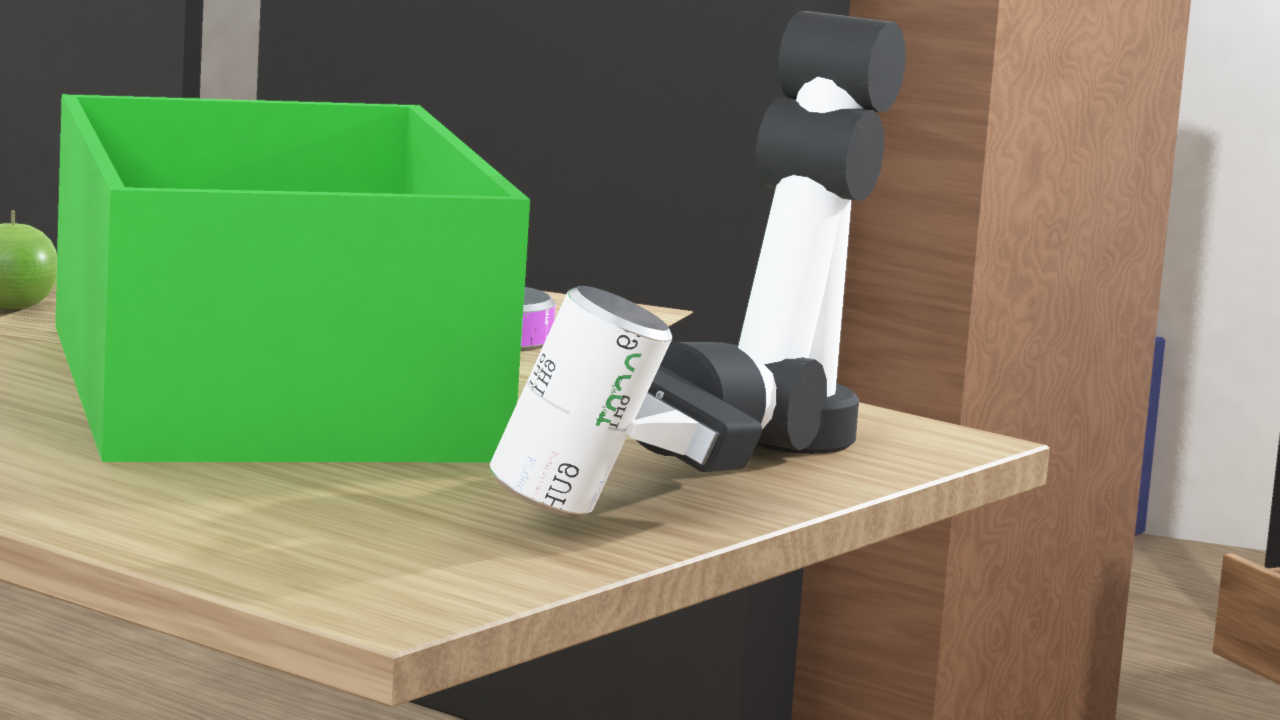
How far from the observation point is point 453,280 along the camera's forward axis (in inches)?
79.23

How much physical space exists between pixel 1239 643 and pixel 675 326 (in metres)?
0.671

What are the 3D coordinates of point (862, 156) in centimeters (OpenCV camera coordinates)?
(14.5, -13.3, 209.9)

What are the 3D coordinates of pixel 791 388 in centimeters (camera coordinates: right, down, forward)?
(9.7, 1.8, 207.1)

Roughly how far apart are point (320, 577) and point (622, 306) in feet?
0.794

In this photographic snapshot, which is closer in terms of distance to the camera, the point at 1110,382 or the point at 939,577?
the point at 939,577

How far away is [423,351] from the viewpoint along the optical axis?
6.621 feet

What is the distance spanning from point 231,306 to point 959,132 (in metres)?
1.447

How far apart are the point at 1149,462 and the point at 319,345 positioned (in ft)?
9.159

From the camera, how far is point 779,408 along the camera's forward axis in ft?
6.799

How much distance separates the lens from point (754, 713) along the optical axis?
3458 millimetres

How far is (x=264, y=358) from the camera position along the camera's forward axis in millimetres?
1994

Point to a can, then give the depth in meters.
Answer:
[580, 401], 1.843 meters

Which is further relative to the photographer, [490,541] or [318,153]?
[318,153]

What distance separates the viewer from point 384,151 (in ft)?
7.750

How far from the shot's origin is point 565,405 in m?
1.845

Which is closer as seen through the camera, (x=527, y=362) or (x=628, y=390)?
(x=628, y=390)

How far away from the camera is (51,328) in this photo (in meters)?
2.333
